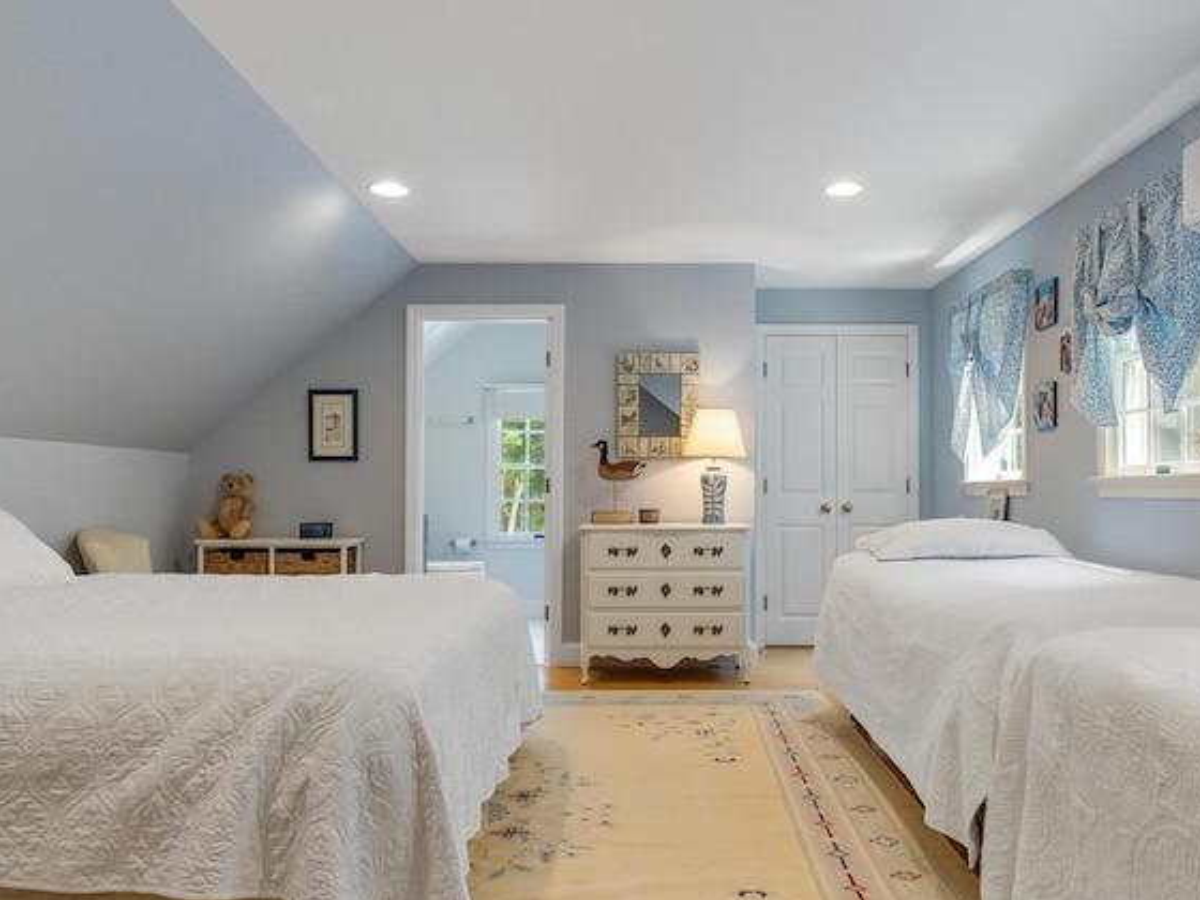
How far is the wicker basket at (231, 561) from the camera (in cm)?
447.3
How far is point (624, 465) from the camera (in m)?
4.73
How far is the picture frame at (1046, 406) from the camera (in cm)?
387.5
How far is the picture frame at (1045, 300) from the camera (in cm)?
384.3
